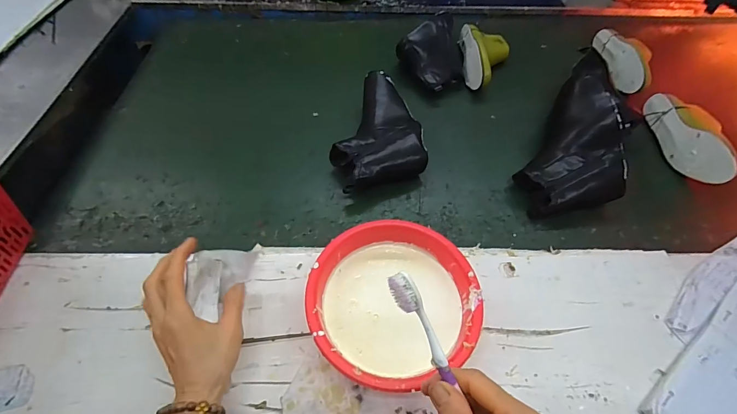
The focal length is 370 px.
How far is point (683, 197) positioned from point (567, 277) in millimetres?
325

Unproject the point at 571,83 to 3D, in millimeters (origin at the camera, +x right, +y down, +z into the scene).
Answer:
(373, -226, 673)

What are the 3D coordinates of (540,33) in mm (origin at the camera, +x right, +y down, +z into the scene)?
(459, -463, 975)

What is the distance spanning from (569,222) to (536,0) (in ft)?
2.649

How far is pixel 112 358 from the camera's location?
42.8 centimetres

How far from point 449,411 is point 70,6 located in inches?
49.27

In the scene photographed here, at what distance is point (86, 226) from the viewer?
0.586 metres

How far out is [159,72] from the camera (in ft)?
2.780

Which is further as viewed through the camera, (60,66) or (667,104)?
(60,66)

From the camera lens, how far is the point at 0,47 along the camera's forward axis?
0.821 meters

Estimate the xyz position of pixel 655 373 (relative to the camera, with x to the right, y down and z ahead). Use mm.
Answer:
(341, 198, 436)

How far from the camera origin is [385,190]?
64.1cm

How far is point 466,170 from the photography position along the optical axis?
66.6cm

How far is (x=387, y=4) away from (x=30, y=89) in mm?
840

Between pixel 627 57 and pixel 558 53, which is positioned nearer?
pixel 627 57

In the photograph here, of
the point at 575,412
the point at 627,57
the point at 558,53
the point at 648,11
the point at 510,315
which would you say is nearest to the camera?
the point at 575,412

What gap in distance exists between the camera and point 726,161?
608 mm

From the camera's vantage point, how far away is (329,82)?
82.1cm

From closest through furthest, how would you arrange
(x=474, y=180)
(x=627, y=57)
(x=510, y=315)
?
1. (x=510, y=315)
2. (x=474, y=180)
3. (x=627, y=57)

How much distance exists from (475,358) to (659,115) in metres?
0.640

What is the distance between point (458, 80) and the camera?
81.0cm

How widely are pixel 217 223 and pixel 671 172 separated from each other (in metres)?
0.807
